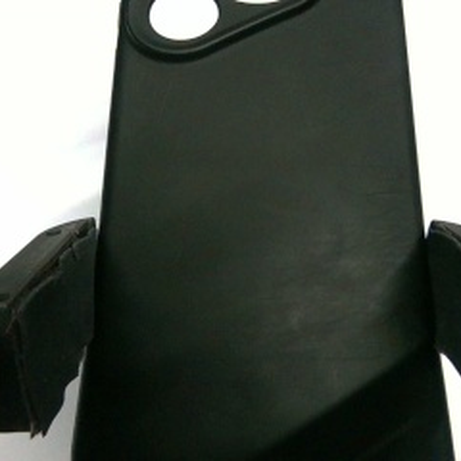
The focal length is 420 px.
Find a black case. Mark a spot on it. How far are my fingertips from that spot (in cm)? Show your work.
Where the fingertips would meet: at (256, 258), depth ≈ 11.4 cm
Black case: at (264, 358), depth ≈ 8.1 cm
Ahead = object depth - fingertip depth = 8.1 - 11.4 = -3.3 cm
Right of the fingertips ≈ -0.1 cm
Down from the fingertips ≈ 1.7 cm
Total distance = √(ahead² + right² + down²) = √((-3.3)² + (-0.1)² + 1.7²) = 3.7 cm
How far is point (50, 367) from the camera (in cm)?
7.1
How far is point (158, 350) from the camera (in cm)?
8.1
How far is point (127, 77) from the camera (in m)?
0.096
